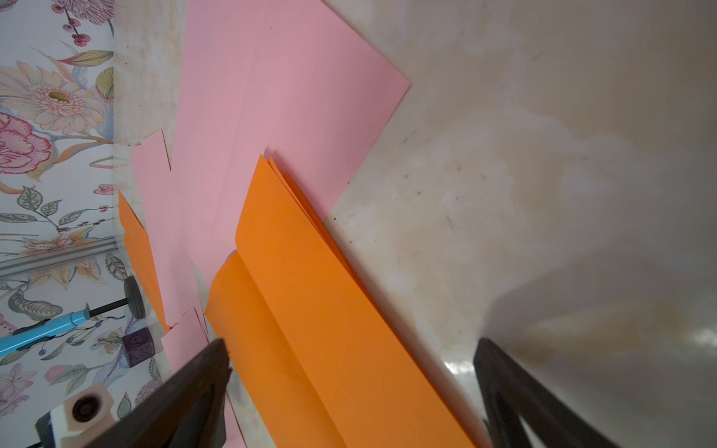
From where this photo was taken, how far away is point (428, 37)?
3.7 inches

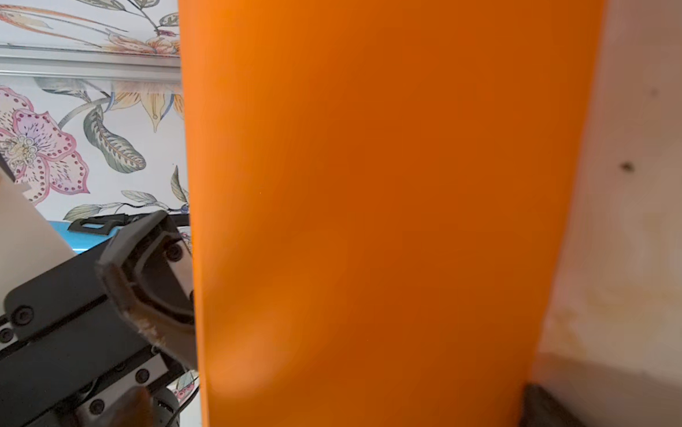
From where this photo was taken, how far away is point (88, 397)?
6.3 inches

